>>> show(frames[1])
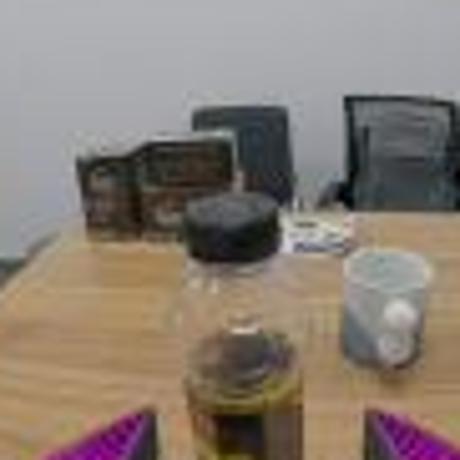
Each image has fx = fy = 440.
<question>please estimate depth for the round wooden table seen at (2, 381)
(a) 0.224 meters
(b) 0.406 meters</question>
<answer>b</answer>
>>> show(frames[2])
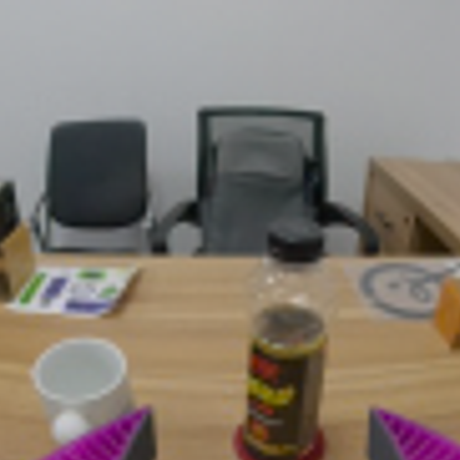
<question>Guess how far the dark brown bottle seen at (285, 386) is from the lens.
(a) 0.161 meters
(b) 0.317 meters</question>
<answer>b</answer>
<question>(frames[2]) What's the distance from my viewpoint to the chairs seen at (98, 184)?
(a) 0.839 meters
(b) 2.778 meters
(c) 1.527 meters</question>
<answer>c</answer>
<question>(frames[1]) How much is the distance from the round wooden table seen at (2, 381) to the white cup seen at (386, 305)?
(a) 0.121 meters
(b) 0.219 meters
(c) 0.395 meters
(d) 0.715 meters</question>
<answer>c</answer>
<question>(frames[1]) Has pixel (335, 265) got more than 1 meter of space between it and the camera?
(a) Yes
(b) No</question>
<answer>b</answer>
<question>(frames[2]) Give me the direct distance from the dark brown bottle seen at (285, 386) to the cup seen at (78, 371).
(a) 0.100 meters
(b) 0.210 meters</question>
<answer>b</answer>
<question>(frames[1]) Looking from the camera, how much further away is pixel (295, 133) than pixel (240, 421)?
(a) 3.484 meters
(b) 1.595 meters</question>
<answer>b</answer>
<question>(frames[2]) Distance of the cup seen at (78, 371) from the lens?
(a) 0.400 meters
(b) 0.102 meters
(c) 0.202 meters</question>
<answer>a</answer>
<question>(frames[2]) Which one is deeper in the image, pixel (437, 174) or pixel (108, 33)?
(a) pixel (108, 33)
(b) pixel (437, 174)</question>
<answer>a</answer>
